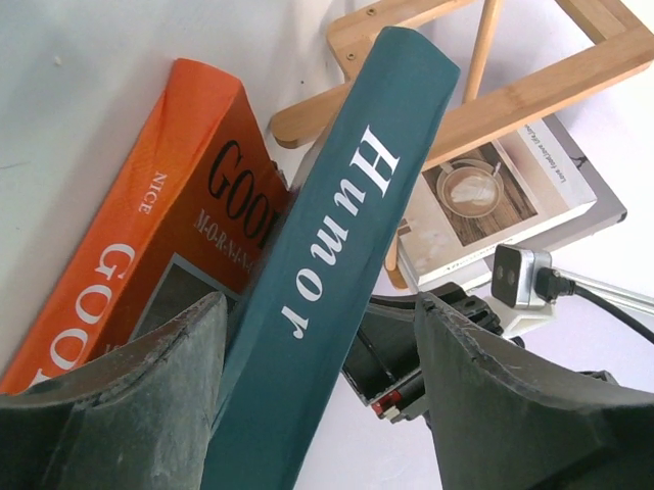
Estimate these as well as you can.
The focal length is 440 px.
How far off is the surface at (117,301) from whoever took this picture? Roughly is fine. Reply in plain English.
The depth of the surface at (117,301) is 0.19 m.

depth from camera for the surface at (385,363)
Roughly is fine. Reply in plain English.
The surface at (385,363) has a depth from the camera of 0.29 m.

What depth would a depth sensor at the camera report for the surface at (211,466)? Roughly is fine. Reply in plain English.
The surface at (211,466) sits 0.13 m from the camera.

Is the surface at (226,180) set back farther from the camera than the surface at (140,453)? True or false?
True.

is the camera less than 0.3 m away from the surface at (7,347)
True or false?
True.

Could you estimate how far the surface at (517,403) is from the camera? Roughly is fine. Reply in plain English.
Looking through the camera, the surface at (517,403) is about 0.07 m away.

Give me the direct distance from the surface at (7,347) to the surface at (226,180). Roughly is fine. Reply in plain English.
distance from the surface at (7,347) to the surface at (226,180) is roughly 0.12 m

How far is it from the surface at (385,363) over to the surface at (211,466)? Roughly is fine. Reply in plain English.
Taking depth into account, the surface at (385,363) and the surface at (211,466) are 0.18 m apart.

